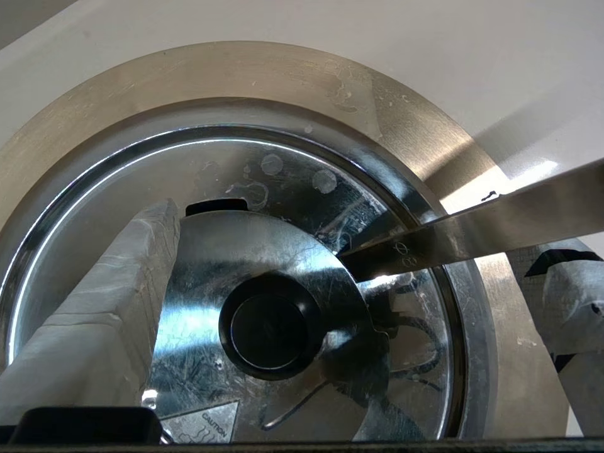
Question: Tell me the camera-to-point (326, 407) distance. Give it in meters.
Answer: 0.161 m

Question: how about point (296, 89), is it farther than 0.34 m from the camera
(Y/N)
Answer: N

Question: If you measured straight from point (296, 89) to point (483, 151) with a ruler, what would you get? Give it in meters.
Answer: 0.087 m

